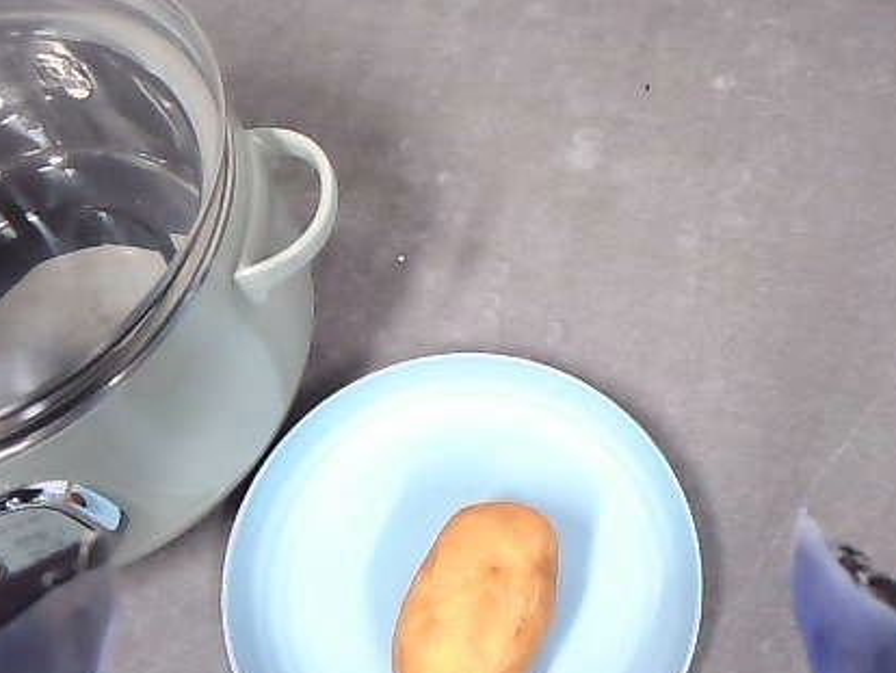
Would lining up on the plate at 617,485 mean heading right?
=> Yes.
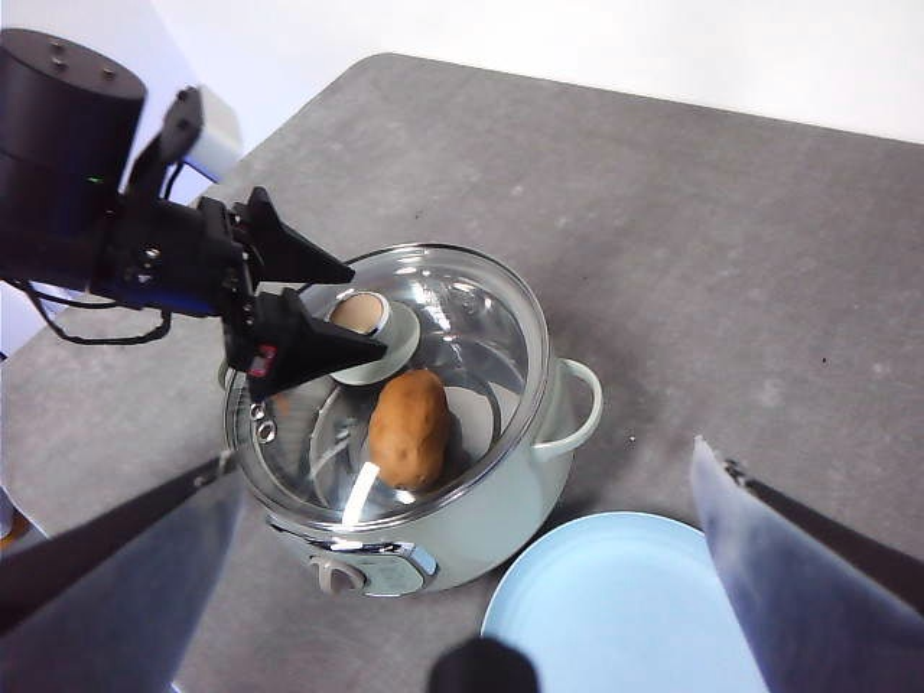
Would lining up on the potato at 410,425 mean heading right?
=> No.
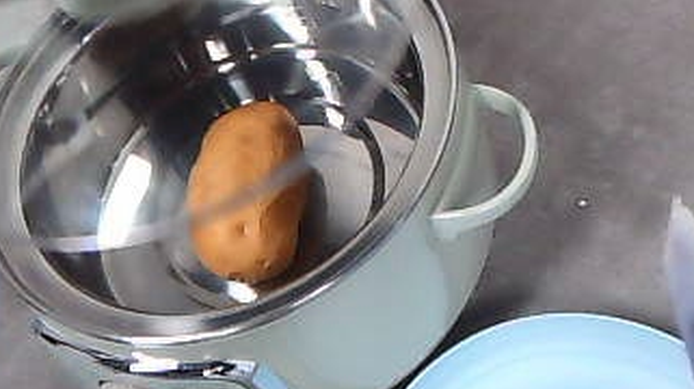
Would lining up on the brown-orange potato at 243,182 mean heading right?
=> No.
